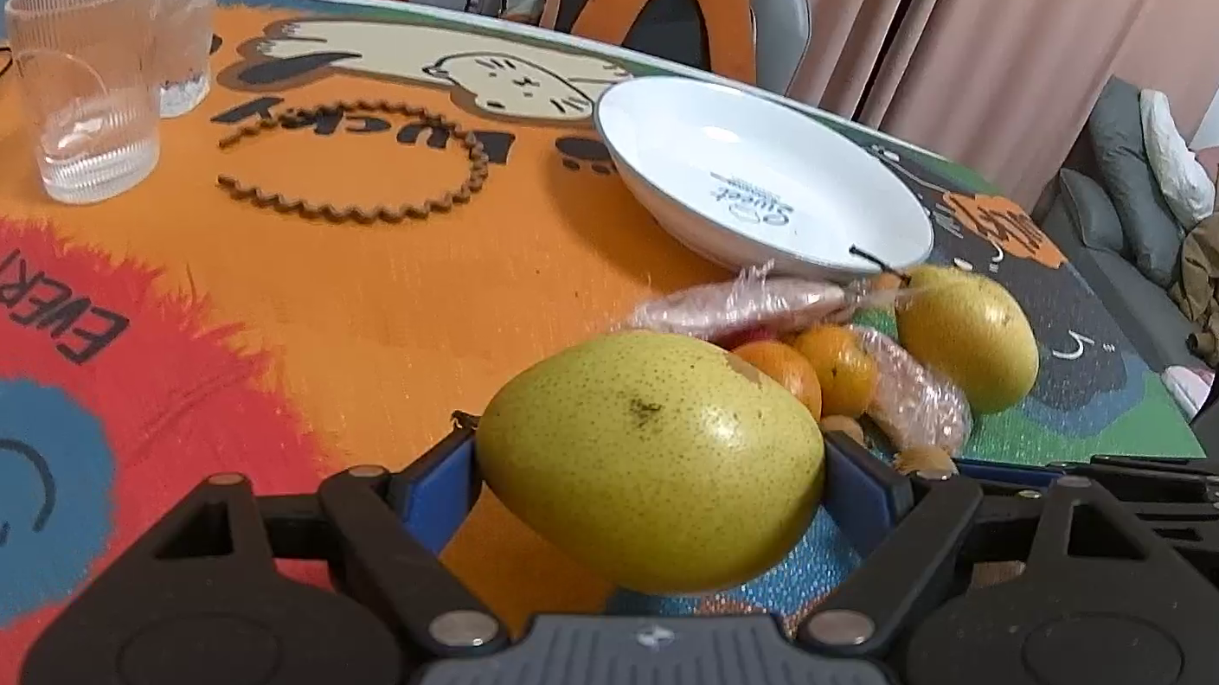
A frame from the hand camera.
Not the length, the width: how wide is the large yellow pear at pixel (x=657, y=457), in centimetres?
about 6.8 cm
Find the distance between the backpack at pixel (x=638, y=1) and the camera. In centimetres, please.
about 78.8 cm
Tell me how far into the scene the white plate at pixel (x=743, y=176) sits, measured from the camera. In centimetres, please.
about 40.4 cm
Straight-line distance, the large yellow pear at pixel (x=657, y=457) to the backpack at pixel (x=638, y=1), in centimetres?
about 78.5 cm
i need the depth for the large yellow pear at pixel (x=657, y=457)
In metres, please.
about 0.117 m
